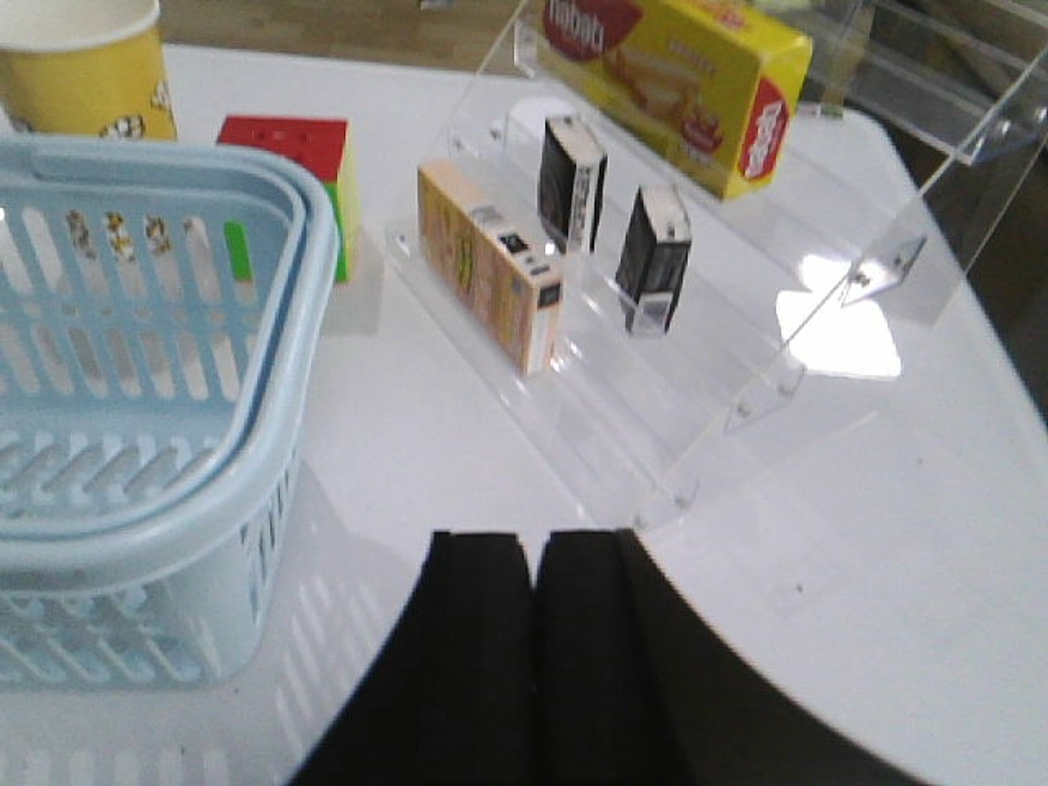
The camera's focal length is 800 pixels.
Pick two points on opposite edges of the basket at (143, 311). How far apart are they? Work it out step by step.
Actual span: about 24.7 cm
Opposite edges: (168, 144), (168, 685)
Span in pixels = 685 - 144 = 541 px
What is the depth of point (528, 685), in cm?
8.5
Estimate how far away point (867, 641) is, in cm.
43.4
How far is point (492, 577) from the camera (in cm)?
10.2
